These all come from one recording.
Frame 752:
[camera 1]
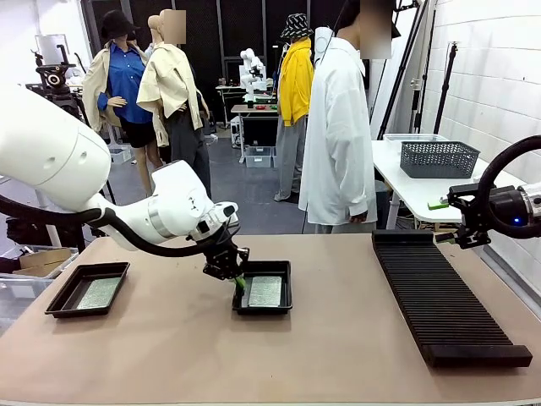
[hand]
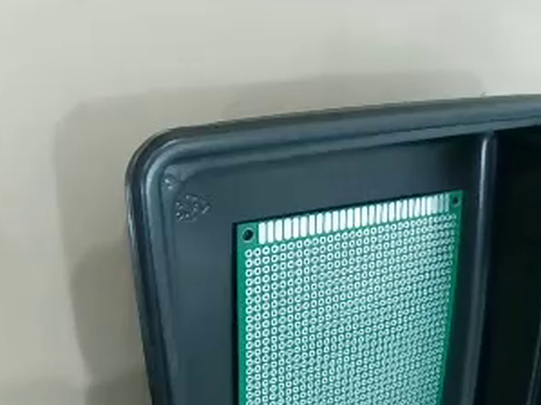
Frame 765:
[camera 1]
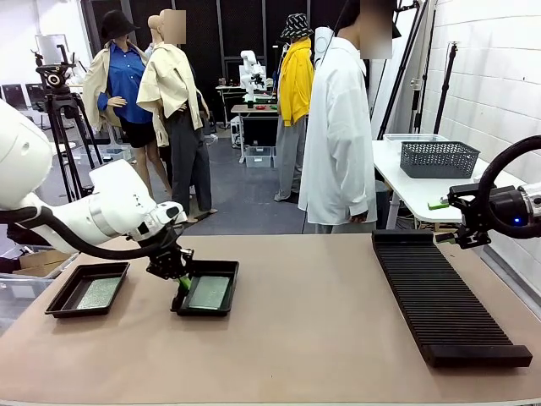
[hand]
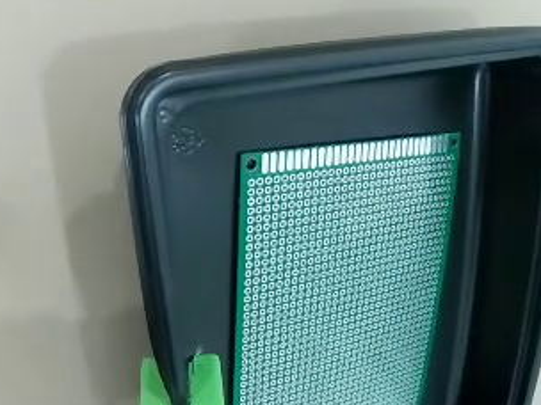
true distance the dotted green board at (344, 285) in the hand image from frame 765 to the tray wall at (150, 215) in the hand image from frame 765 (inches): 3.0
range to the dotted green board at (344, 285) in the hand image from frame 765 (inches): 6.9
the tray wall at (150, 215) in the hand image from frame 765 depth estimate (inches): 4.5
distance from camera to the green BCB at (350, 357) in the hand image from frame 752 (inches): 6.7
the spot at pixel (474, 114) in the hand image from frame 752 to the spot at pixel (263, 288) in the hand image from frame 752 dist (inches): 2.5
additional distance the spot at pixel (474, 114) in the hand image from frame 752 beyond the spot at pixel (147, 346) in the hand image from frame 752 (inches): 1.2
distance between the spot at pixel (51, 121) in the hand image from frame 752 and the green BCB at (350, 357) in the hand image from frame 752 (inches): 3.8
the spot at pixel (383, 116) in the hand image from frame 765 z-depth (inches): 6.5
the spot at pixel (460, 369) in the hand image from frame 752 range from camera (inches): 7.7
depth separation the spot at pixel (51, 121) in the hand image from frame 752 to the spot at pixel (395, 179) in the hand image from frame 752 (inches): 1.3
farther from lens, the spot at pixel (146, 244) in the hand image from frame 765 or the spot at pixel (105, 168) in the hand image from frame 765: spot at pixel (105, 168) in the hand image from frame 765
